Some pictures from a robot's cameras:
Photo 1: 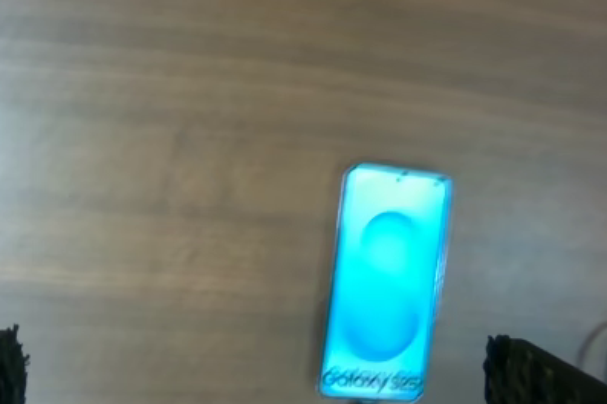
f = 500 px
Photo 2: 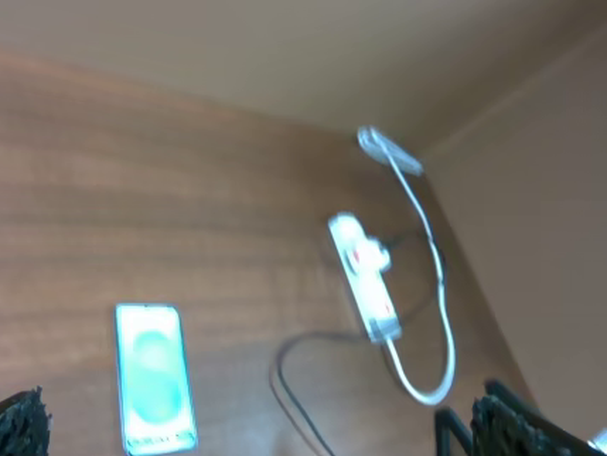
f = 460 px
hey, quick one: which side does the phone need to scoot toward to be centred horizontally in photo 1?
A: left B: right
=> A
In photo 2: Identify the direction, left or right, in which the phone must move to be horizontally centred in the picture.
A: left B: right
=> B
